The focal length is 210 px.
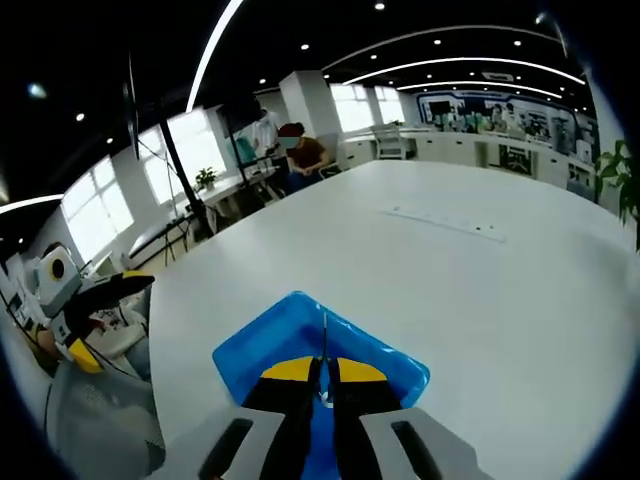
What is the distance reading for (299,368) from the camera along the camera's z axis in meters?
0.09

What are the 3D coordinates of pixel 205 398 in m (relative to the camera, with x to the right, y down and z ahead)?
(-0.140, 0.171, 0.180)

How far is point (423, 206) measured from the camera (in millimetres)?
450

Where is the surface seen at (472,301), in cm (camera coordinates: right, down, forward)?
(18.4, 5.7, 20.9)

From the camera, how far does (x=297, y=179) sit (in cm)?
194.4

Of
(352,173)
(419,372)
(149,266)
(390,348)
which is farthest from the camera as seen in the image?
(149,266)

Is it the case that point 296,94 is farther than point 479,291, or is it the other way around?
point 296,94

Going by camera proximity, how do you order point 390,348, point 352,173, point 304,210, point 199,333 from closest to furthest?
point 390,348, point 199,333, point 304,210, point 352,173

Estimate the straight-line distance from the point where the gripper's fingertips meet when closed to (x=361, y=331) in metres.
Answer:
0.05

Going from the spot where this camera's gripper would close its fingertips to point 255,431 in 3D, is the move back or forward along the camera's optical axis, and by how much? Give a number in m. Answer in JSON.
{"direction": "back", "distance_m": 0.081}

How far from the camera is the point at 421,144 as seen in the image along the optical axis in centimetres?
208.6

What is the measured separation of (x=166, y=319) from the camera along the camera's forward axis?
0.33 meters

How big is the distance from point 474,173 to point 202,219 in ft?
3.60

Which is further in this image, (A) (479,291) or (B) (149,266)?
(B) (149,266)

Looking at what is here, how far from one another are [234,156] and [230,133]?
0.23 meters

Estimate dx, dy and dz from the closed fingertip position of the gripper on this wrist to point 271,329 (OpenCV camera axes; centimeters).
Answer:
(-6.0, 1.9, 9.2)

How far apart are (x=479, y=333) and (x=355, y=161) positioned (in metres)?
3.27

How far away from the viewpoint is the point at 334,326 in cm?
19.2

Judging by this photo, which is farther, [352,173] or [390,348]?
[352,173]

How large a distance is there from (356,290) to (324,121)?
12.764ft

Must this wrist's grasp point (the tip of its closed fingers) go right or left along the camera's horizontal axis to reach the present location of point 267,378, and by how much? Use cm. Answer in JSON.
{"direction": "left", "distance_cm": 2.7}

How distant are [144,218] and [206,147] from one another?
1821 mm

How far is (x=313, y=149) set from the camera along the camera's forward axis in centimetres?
191.3

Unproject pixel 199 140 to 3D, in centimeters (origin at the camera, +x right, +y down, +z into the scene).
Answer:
(-237.4, -221.3, 311.4)

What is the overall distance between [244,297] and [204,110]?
14.742 ft

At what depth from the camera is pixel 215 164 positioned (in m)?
3.48

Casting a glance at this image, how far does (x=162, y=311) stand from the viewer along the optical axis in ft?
1.16
